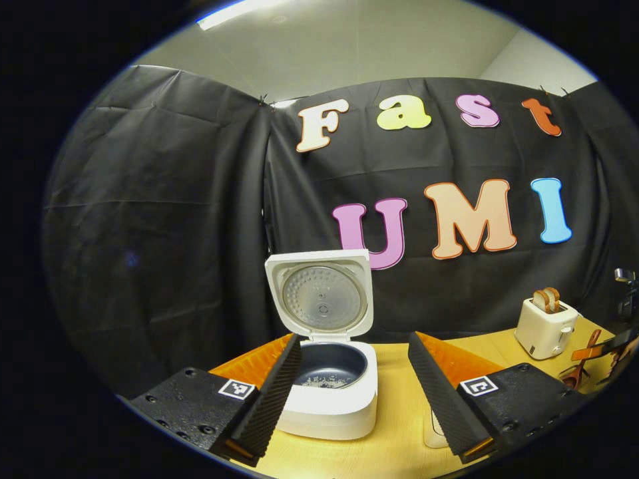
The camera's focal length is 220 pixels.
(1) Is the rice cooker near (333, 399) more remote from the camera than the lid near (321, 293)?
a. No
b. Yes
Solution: a. No
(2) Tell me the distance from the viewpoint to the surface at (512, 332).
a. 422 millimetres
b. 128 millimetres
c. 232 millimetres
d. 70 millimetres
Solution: a. 422 millimetres
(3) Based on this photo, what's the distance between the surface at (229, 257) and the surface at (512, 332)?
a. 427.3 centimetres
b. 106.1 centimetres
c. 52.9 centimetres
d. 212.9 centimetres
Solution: b. 106.1 centimetres
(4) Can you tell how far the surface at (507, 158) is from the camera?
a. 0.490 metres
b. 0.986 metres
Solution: a. 0.490 metres
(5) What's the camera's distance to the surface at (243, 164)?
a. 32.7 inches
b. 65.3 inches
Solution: a. 32.7 inches
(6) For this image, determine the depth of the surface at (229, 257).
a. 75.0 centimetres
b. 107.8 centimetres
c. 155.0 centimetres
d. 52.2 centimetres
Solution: a. 75.0 centimetres
